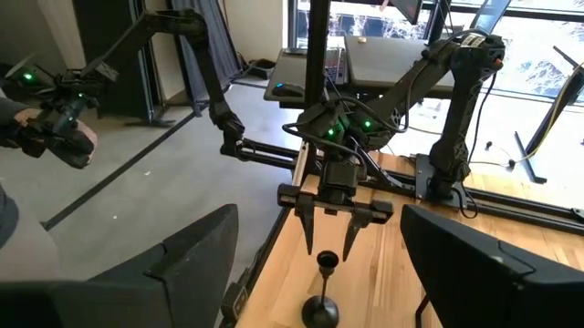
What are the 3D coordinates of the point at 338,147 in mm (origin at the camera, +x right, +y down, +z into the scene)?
(63, -26, 465)

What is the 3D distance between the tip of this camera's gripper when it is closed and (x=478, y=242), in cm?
5.0

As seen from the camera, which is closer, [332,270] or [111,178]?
[332,270]

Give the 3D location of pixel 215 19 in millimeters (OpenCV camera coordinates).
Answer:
(-856, -1511, 3072)

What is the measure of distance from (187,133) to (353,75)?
1.900 metres

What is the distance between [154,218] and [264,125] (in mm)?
1335

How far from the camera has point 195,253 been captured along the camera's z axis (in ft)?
0.229

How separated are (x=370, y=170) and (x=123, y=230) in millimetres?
1536

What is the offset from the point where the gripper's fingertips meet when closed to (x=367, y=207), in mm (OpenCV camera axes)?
(98, 49, 353)

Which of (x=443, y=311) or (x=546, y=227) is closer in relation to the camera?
(x=443, y=311)

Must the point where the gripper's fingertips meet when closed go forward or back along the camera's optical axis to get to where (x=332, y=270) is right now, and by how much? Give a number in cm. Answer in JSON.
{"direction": "forward", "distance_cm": 32.6}

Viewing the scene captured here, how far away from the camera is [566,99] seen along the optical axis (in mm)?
2138

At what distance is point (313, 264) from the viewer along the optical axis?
24.54 inches

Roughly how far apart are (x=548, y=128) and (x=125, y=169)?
3251mm

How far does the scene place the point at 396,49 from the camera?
1.366m

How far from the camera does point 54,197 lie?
6.156 feet

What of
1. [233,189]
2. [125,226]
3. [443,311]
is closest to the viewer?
[443,311]

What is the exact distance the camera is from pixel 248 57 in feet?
12.584

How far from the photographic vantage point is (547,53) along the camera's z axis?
3.081 m

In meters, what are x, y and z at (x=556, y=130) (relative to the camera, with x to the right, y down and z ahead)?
(2.465, -0.316, 2.791)

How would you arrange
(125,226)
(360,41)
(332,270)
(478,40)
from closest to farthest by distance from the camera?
(332,270) < (478,40) < (360,41) < (125,226)

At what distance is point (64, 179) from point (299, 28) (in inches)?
118.45

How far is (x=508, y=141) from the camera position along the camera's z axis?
2635mm

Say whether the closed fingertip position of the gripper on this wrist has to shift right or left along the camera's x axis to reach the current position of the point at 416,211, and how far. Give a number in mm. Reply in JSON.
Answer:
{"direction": "right", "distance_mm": 28}

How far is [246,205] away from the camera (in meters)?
1.890

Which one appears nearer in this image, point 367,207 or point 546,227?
point 367,207

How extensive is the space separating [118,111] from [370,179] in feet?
8.888
